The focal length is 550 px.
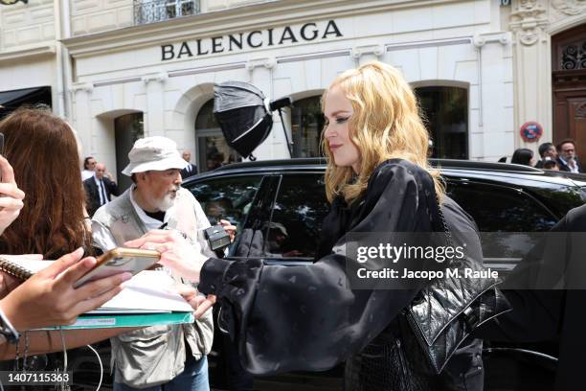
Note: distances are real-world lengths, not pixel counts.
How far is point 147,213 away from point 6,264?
4.13 ft

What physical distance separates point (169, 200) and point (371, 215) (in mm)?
1462

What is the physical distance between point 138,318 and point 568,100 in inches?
415

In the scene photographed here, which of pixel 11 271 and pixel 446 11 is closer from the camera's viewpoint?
pixel 11 271

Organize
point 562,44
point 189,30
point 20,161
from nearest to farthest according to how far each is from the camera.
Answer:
point 20,161, point 562,44, point 189,30

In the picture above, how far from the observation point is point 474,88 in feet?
32.7

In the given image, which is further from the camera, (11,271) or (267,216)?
(267,216)

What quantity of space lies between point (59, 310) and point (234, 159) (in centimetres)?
1168

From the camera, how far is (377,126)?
145 cm

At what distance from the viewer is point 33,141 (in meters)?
1.67

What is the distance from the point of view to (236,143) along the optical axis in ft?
14.3

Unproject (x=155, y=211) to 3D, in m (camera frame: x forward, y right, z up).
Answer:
(2.48, -0.63, -0.07)

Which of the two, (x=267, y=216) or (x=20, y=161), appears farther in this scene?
(x=267, y=216)

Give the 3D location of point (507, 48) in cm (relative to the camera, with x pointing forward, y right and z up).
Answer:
(959, 378, 259)

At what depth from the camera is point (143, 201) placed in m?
2.47

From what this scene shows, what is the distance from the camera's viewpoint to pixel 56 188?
167 centimetres

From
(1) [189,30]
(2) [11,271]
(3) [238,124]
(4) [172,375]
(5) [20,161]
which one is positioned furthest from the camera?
(1) [189,30]

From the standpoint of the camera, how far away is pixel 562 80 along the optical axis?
998cm

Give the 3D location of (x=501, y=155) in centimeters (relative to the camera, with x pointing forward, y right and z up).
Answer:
(991, 379, 72)

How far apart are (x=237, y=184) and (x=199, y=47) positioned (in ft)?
31.9

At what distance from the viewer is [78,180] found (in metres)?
1.75

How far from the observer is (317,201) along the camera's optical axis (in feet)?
9.27

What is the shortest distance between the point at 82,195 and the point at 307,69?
32.0 ft
